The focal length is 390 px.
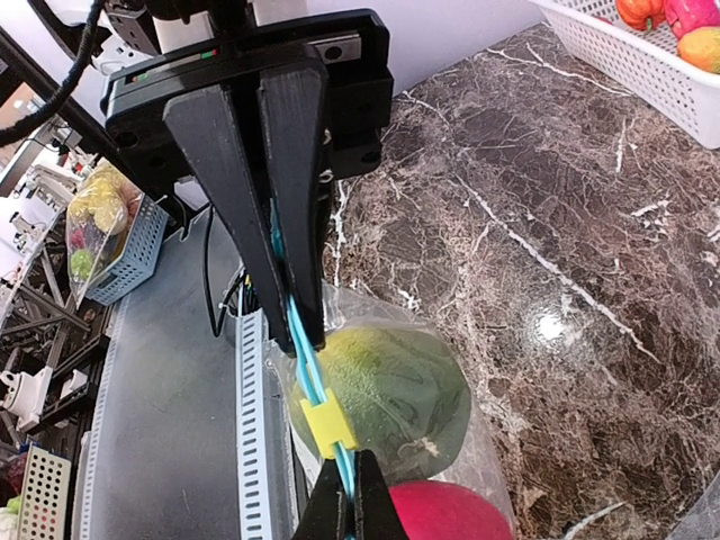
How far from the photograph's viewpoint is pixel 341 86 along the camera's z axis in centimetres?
12.4

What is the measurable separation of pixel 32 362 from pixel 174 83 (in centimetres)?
344.0

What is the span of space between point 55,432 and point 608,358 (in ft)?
3.052

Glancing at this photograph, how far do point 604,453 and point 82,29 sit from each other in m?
0.602

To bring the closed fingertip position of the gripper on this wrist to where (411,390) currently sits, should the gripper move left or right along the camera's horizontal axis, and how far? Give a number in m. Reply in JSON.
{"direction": "right", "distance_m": 0.021}

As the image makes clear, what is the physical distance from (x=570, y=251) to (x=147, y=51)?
341mm

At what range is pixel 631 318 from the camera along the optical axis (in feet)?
0.742

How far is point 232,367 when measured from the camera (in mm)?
422

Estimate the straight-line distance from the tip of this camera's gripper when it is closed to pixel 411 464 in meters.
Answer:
0.045

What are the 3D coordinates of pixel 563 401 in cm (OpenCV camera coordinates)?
(14.7, 8.9, 22.7)

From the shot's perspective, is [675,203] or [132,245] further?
[132,245]

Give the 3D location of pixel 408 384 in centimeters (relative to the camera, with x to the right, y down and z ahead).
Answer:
(2.1, 4.0, 13.1)

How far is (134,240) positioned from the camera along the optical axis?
668 mm

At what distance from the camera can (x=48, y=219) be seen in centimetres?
287.8

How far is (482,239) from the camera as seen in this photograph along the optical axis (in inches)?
13.44

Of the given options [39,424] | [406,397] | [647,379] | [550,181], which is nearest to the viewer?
[406,397]

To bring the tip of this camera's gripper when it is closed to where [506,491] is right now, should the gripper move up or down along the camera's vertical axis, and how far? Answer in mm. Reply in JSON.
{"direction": "down", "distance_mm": 94}

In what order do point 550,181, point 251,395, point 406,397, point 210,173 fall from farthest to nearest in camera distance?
point 251,395
point 550,181
point 406,397
point 210,173

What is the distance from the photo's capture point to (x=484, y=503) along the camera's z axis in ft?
0.403

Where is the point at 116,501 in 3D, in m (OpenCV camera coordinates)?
(-0.318, 0.314, 0.394)

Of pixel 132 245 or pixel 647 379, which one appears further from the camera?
pixel 132 245

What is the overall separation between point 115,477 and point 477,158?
63.4 cm

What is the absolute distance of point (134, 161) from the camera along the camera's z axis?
0.117 meters

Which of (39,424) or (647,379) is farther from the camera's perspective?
(39,424)

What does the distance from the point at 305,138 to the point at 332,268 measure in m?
0.332

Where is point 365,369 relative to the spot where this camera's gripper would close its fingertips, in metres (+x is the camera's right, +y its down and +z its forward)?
(0.005, -0.018, 0.038)

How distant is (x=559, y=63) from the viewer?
1.376ft
